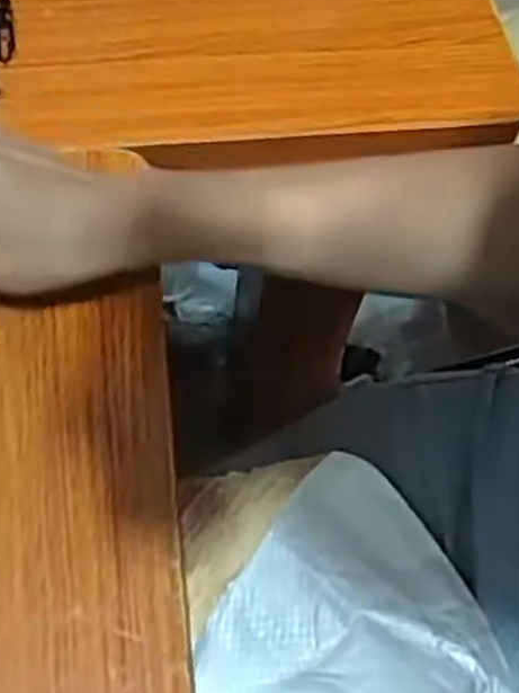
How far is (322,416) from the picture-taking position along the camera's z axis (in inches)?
20.21

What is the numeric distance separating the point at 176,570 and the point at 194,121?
0.21m

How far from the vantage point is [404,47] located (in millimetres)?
455

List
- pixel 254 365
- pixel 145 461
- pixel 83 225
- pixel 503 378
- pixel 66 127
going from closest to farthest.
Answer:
1. pixel 83 225
2. pixel 145 461
3. pixel 66 127
4. pixel 503 378
5. pixel 254 365

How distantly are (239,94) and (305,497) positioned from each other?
0.20 meters

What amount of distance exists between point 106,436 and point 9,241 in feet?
0.29

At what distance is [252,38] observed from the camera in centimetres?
44.8

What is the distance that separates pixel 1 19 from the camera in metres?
0.43

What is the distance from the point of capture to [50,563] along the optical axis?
33.8 centimetres

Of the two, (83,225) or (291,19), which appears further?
(291,19)

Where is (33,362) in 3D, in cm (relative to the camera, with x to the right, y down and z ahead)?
(-9.2, 0.6, 36.6)

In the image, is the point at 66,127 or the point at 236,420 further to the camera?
the point at 236,420

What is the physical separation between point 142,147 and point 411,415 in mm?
203

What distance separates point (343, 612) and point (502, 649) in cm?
7.0

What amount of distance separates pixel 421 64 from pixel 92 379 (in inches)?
9.30

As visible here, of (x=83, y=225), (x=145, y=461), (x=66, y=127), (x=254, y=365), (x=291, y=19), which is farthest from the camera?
(x=254, y=365)

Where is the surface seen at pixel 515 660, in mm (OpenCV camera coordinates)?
(109, 132, 420)

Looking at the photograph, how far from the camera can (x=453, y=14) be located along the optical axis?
0.47 metres

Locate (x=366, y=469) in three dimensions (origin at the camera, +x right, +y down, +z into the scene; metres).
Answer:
(0.051, 0.057, 0.449)

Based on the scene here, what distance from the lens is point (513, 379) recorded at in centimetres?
49.8

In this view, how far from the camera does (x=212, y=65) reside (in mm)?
440

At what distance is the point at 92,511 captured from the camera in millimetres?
346

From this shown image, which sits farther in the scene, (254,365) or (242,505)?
(254,365)
